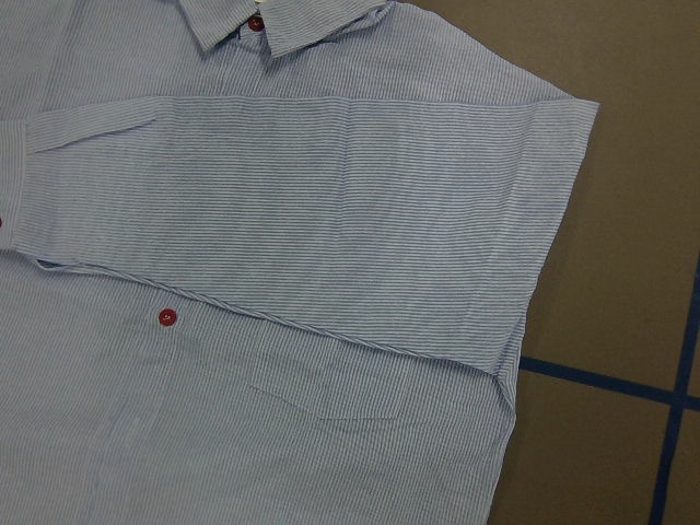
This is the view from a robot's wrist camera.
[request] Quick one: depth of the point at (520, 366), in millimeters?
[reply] 379 mm
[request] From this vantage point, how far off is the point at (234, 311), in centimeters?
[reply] 37.5 cm
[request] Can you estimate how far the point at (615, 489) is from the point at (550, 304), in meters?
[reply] 0.142 m
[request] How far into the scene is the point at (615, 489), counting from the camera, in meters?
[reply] 0.370 m
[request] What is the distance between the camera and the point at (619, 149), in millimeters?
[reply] 393 mm
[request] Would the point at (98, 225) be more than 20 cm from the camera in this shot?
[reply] Yes
